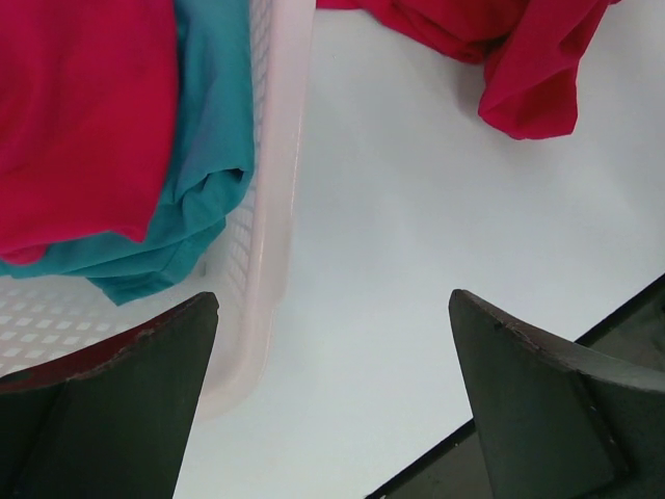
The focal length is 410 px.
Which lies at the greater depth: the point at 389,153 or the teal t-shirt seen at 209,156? point at 389,153
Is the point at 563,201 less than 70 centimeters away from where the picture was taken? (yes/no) Yes.
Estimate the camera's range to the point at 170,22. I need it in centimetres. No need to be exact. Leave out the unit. 22
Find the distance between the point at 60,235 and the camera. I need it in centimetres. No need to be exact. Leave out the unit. 21
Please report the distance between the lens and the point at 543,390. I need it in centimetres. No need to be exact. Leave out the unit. 8
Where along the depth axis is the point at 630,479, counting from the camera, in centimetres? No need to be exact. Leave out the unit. 6
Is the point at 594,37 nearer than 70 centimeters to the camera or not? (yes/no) Yes.
